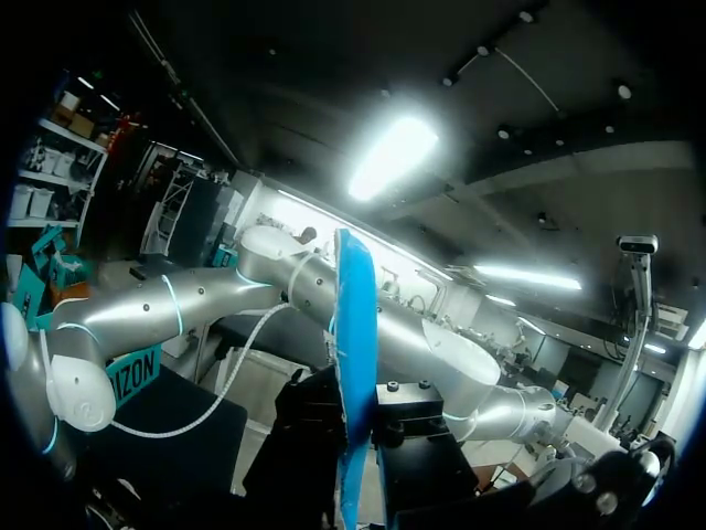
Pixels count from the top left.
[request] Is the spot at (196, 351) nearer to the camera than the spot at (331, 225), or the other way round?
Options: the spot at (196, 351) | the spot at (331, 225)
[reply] the spot at (196, 351)
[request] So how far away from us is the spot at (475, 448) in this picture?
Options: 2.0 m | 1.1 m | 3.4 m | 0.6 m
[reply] 2.0 m
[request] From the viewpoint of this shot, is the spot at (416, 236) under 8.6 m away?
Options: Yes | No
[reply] Yes
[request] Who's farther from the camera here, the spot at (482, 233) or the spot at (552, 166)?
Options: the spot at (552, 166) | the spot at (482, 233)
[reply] the spot at (482, 233)
